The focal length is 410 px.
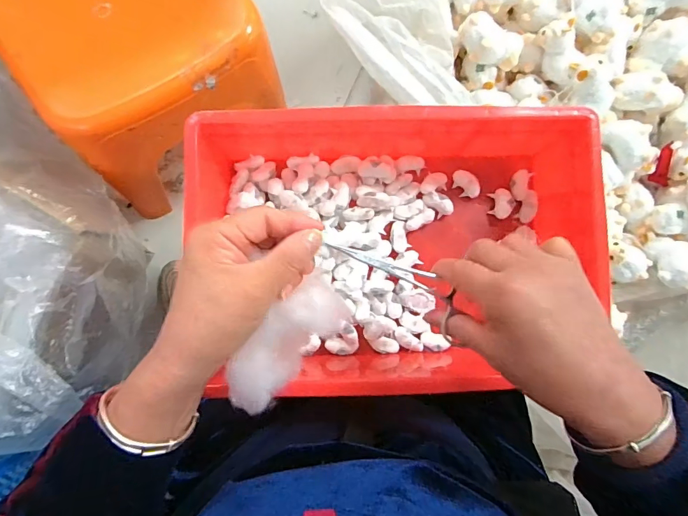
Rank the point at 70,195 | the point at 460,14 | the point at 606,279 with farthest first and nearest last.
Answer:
the point at 460,14, the point at 70,195, the point at 606,279

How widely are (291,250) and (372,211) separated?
0.17m

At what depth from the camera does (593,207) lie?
369 mm

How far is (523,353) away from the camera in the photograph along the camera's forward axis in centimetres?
25.1

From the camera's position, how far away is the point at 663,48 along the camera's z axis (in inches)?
29.40

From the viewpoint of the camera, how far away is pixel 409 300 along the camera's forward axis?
0.43m

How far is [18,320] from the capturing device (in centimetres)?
51.0

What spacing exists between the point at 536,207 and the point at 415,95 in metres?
0.27

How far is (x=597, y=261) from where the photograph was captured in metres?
0.37

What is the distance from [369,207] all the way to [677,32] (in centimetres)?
73.4

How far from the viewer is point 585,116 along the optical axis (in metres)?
0.36

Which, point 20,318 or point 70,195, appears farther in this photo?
point 70,195

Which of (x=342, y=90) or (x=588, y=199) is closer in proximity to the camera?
(x=588, y=199)

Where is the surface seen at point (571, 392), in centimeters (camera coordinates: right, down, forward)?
(13.3, 7.8, 24.1)

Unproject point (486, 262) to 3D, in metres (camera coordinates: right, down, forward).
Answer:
(0.098, 0.003, 0.283)

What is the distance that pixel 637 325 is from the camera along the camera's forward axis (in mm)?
862

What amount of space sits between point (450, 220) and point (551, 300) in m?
0.21

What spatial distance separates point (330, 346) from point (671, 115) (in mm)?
830

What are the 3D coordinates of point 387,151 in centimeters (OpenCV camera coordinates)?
(4.8, -11.6, 44.9)

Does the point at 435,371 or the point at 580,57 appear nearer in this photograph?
the point at 435,371

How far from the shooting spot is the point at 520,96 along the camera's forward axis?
0.81m

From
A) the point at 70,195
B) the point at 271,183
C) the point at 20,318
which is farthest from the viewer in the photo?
the point at 70,195

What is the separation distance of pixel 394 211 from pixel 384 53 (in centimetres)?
31.0
